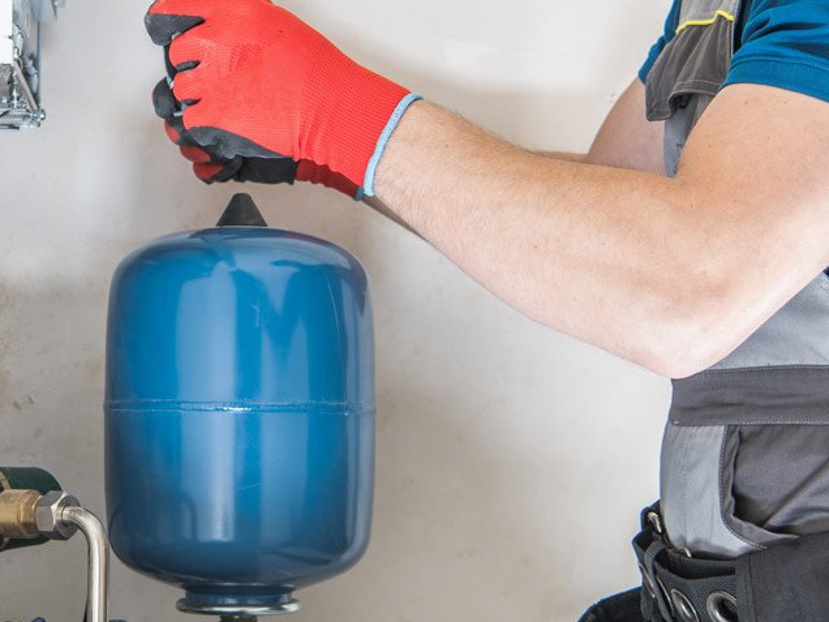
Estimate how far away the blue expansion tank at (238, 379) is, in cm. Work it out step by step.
Edges: (241, 192), (238, 613)
True span: about 34.8 cm
Apparent span = sqrt((241 - 238)^2 + (613 - 192)^2) = 421 px
Focal length: about 1450 px
Distance = focal length * true span / apparent span = 1450 * 34.8 / 421 = 119.9 cm
